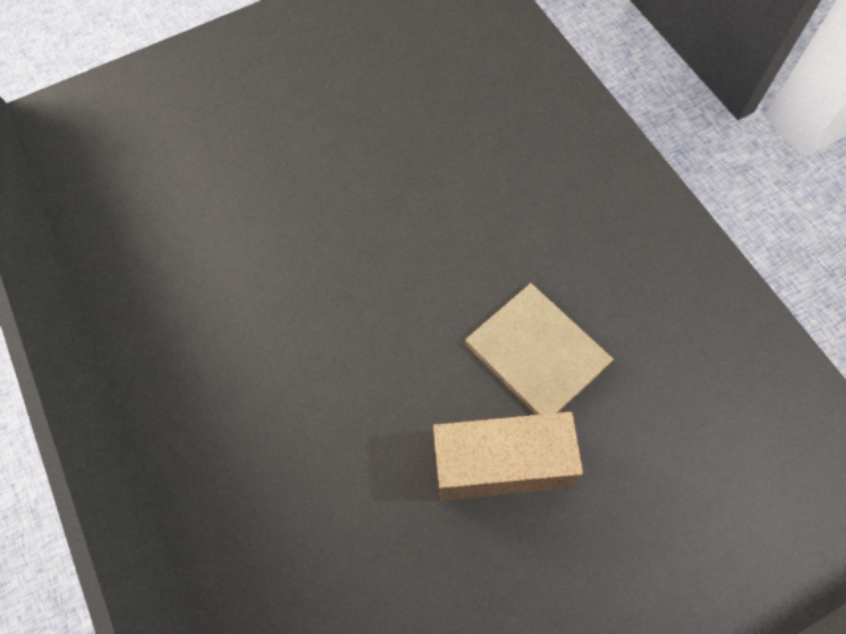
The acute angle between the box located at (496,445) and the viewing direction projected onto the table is 90 deg.
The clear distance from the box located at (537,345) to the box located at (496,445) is 0.012 meters.
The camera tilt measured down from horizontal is 67 deg.
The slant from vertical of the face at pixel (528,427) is 90 deg.
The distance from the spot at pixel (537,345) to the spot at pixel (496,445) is 0.230 meters.
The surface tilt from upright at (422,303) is 90 deg.
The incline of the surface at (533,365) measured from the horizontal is 0 deg.
